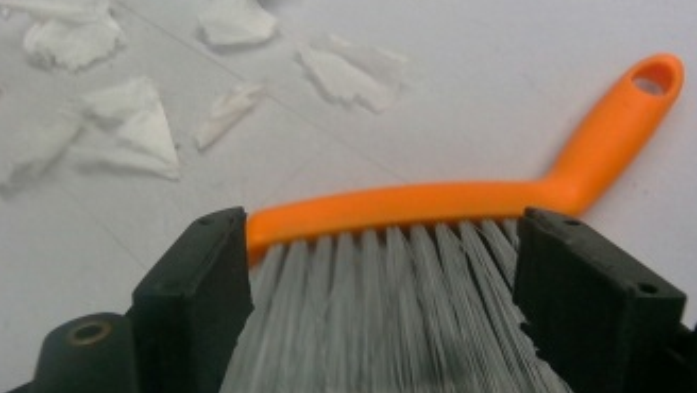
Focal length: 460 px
Find a brush and give the pixel.
column 392, row 311
